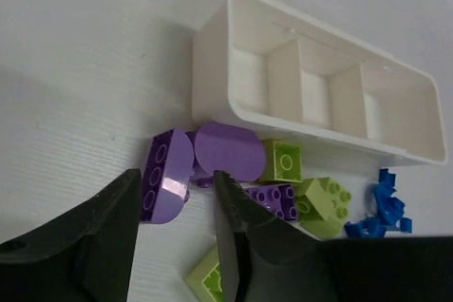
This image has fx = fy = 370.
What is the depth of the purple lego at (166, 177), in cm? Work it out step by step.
True size ~ 6.0 cm
Edge pixels: (158, 223), (175, 129)
Size in pixels = sqrt((175 - 158)**2 + (223 - 129)**2) = 96 px
Distance = focal length * true size / size in pixels = 370 * 6.0 / 96 = 23.1 cm
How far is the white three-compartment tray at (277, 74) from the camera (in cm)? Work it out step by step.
True size ~ 10.7 cm
Edge pixels: (307, 150), (338, 30)
Size in pixels = sqrt((338 - 307)**2 + (150 - 30)**2) = 124 px
Distance = focal length * true size / size in pixels = 370 * 10.7 / 124 = 31.9 cm
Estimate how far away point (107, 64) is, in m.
0.259
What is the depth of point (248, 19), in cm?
29.2
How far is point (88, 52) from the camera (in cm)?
25.2
